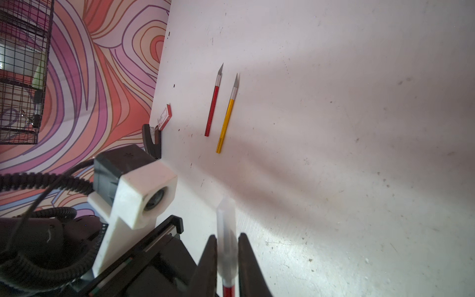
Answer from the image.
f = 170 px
The side offset from the fingertips to the small red box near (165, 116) works out to 7.4 inches left.
Only counting the approach direction, the small red box is forward of the fingertip plane by 15.9 inches.
The left/right gap between the gripper fingers and the small translucent whitish protective cap measures 0.1 inches left.
